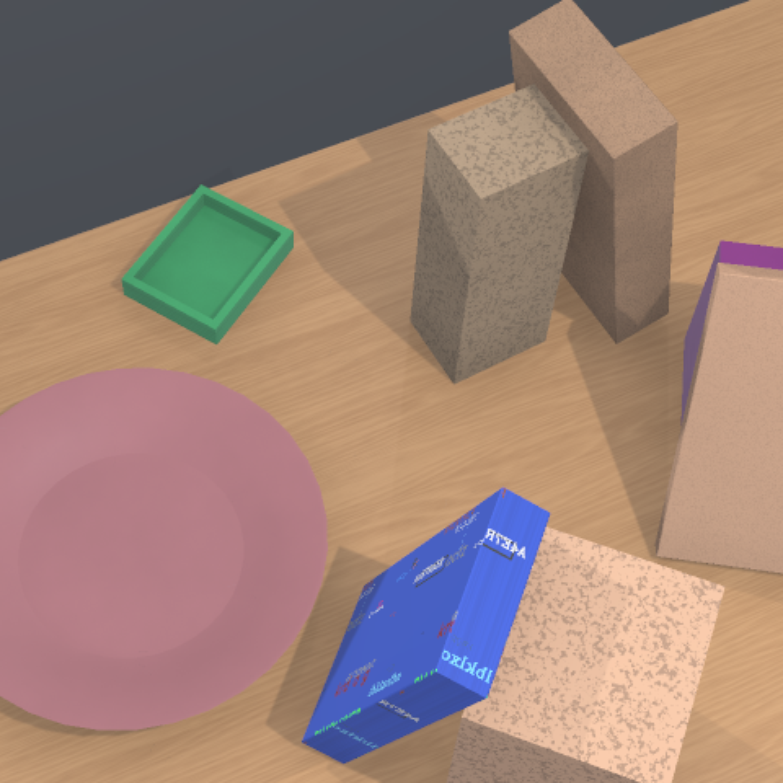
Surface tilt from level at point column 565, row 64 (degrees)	11
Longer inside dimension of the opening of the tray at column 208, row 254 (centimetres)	7.9
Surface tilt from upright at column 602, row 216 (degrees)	11
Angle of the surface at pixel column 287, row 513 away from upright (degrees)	65
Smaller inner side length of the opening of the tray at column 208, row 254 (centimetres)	6.1
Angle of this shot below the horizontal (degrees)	59
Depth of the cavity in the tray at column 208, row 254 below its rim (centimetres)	1.2
